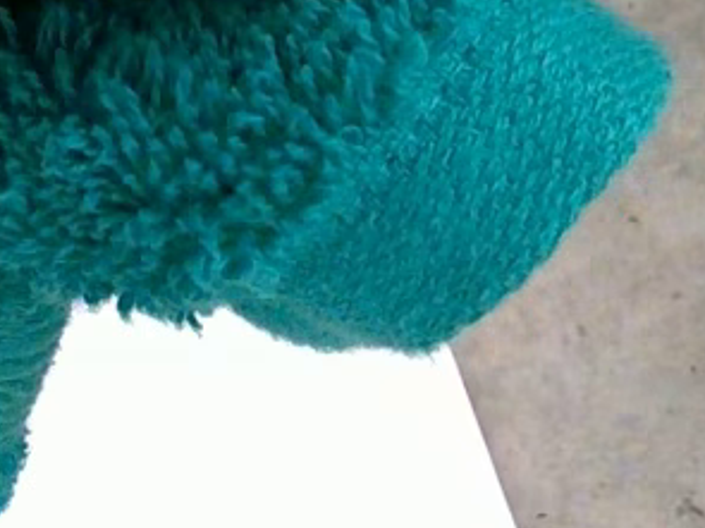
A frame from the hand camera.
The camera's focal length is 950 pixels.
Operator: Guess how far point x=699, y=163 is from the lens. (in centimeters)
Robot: Its depth is about 62.2 cm.
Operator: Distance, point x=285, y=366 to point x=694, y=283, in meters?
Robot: 0.307 m
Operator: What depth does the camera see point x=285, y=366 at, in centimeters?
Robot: It's 44.0 cm away.
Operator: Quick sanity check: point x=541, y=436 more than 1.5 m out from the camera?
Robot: No.
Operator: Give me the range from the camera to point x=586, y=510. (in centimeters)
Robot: It's 66.7 cm away.
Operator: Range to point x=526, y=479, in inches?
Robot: Depth: 26.7 in.
